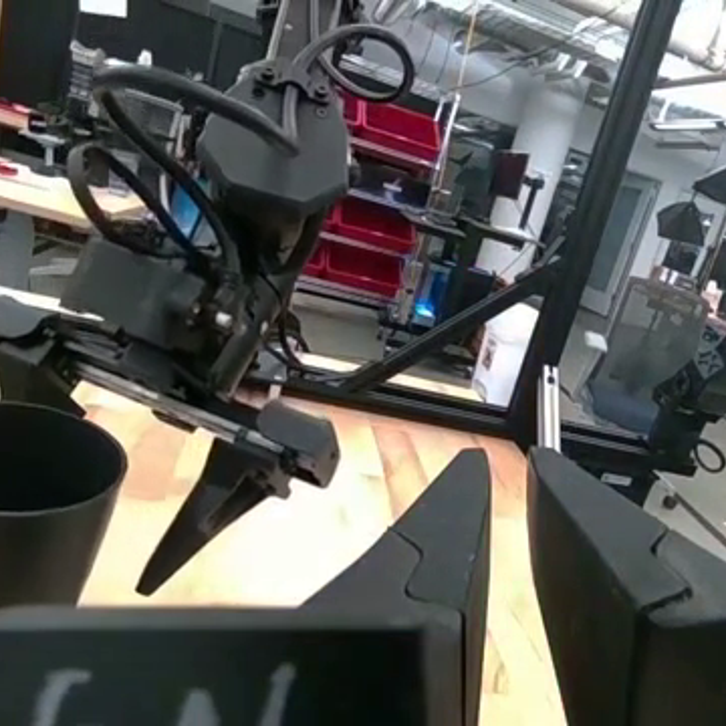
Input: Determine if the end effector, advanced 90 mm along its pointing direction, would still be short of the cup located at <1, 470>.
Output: yes
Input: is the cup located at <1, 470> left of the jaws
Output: yes
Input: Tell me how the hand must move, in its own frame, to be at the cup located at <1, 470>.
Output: left: 206 mm, then down: 82 mm, then forward: 151 mm
